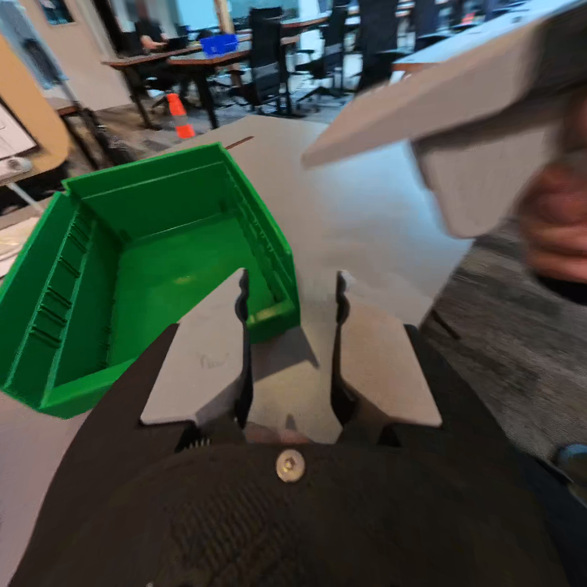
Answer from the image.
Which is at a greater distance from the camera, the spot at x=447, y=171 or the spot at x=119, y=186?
spot at x=119, y=186
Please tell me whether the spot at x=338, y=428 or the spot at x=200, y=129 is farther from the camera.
spot at x=200, y=129
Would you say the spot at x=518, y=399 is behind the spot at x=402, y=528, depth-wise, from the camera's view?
yes
